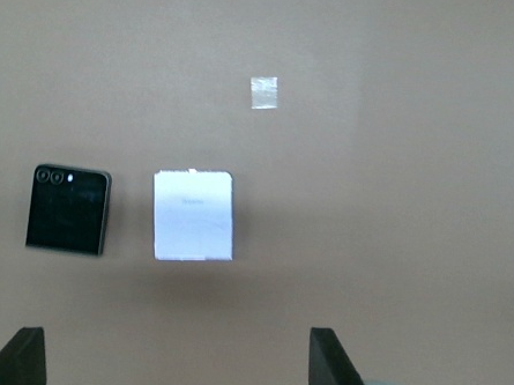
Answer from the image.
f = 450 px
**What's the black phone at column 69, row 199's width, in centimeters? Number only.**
7.4

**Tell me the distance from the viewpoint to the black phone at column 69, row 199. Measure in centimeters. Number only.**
42.6

